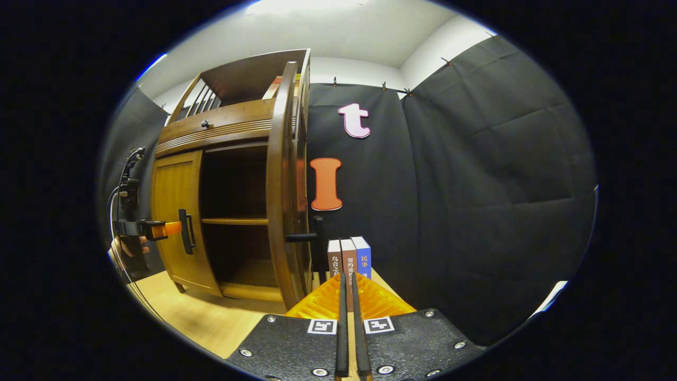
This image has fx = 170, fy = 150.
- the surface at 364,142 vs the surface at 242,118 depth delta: 24.4in
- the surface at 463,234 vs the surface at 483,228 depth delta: 4.5in
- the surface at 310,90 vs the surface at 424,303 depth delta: 8.6in
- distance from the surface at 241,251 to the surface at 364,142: 41.5in
